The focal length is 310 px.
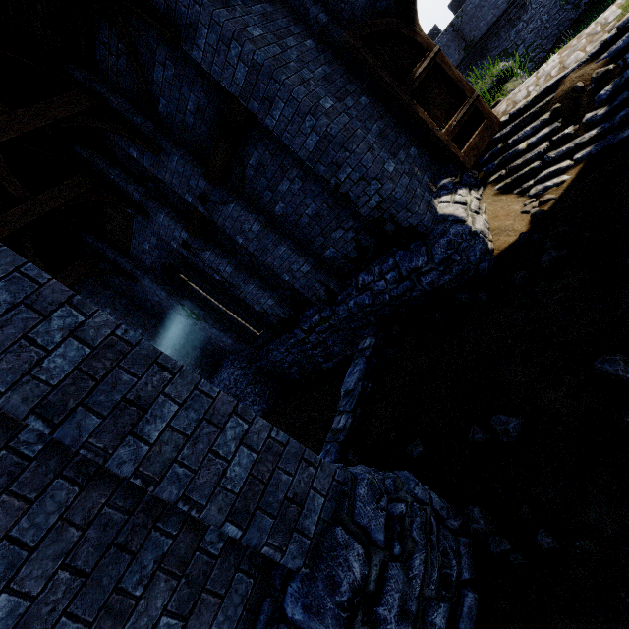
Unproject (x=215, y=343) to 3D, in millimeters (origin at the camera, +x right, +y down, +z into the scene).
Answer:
(-4291, 1260, 13664)

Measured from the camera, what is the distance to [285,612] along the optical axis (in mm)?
2359

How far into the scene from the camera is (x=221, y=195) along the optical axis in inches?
277

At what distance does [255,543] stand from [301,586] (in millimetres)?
510

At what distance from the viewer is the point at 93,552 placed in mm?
2105

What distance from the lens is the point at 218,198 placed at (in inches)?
281

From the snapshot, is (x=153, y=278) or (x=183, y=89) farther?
(x=153, y=278)

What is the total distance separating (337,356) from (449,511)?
6.44m

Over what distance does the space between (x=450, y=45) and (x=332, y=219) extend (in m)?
29.3

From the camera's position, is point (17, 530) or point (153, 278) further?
point (153, 278)

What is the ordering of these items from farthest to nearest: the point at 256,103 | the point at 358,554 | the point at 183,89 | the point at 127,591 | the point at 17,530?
the point at 183,89 > the point at 256,103 > the point at 358,554 > the point at 127,591 > the point at 17,530

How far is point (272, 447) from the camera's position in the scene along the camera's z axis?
2.69 meters

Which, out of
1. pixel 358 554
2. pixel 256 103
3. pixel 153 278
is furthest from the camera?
pixel 153 278

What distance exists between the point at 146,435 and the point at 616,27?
359 inches

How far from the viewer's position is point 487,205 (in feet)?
20.8

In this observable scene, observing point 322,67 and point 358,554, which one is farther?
point 322,67

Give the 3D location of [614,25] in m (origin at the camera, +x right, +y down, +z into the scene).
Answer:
(5.38, -5.18, 5.63)

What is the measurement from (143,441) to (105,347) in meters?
0.74

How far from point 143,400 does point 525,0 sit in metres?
35.6

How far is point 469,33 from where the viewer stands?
25.1 m

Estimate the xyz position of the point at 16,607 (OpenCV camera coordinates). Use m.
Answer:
(-1.76, 1.73, 1.85)

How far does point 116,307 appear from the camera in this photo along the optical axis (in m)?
13.5

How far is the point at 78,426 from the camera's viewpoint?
2078 millimetres
